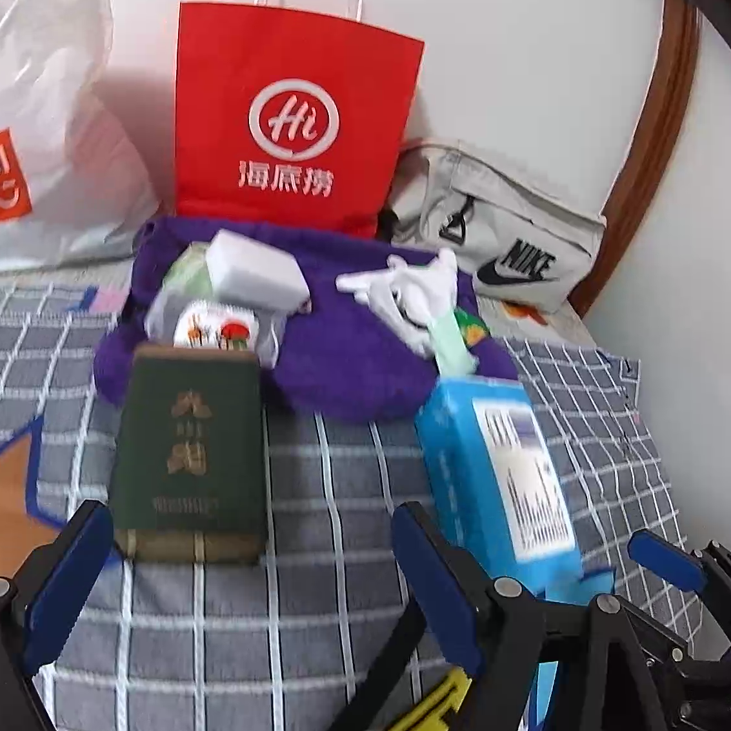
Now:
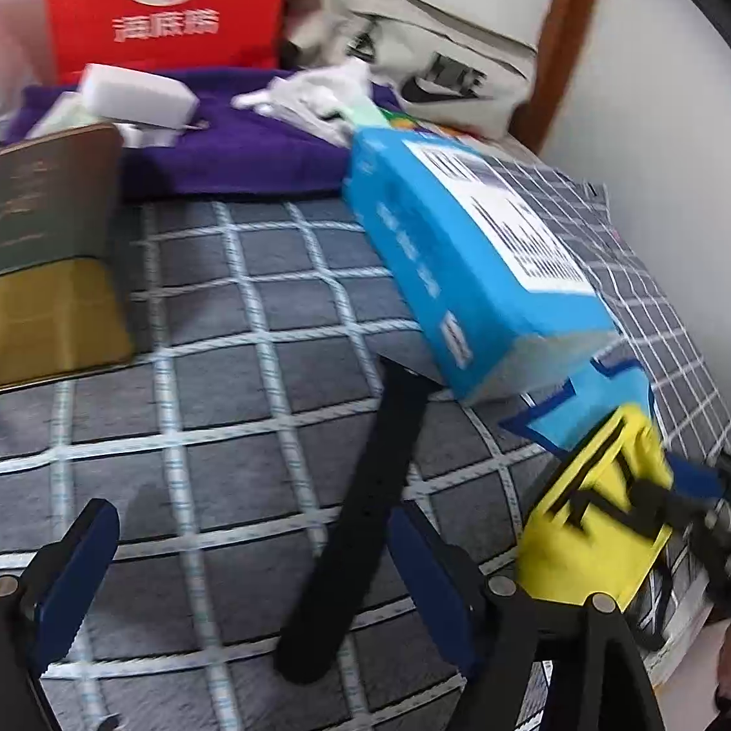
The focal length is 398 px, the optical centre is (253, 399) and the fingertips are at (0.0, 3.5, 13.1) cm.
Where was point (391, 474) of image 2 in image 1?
[399, 659]
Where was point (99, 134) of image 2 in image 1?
[246, 372]
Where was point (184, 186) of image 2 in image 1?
[296, 404]
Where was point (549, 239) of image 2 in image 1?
[555, 497]
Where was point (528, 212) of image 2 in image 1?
[547, 470]
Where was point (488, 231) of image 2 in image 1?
[509, 508]
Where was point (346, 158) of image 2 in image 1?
[426, 397]
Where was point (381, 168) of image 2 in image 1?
[450, 427]
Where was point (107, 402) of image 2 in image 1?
[230, 592]
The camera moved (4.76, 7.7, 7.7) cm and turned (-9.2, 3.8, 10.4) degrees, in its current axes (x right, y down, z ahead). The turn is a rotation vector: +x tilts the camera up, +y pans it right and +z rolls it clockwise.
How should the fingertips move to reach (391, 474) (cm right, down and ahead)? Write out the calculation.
Same point in image 1: (399, 659)
Lens distortion: too large to triangulate
Depth by eye ≈ 14.3 cm
Right of the camera ≈ 5.2 cm
Down from the camera ≈ 2.9 cm
Offset = (right, down, depth) - fingertips = (5.2, 2.9, 14.3) - (0.0, 3.5, 13.1) = (5.2, -0.6, 1.2) cm
Would the fingertips close on that exact spot? no
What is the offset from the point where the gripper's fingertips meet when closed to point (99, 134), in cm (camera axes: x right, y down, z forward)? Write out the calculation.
Same point in image 1: (246, 372)
Lens distortion: too large to triangulate
Depth by eye ≈ 15.1 cm
Right of the camera ≈ -7.5 cm
Down from the camera ≈ -12.9 cm
Offset = (right, down, depth) - fingertips = (-7.5, -12.9, 15.1) - (0.0, 3.5, 13.1) = (-7.5, -16.4, 2.0) cm
Would the fingertips close on that exact spot? no
